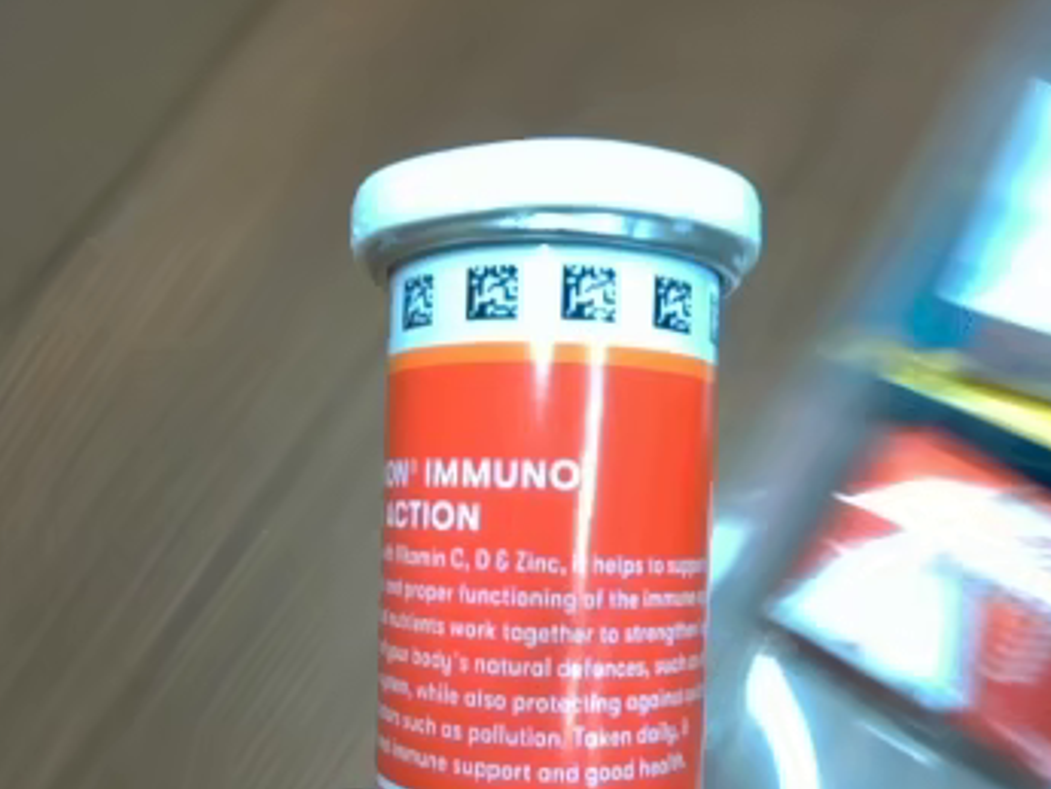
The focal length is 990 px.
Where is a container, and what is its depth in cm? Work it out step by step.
Location: (562, 251)
Endpoints: (382, 590), (705, 590)
Size in pixels = 705 - 382 = 323 px
True size: about 2.8 cm
Depth = focal length * true size / size in pixels = 990 * 2.8 / 323 = 8.6 cm
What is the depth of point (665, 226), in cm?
8.0
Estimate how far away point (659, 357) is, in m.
0.08
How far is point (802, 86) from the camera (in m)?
0.39
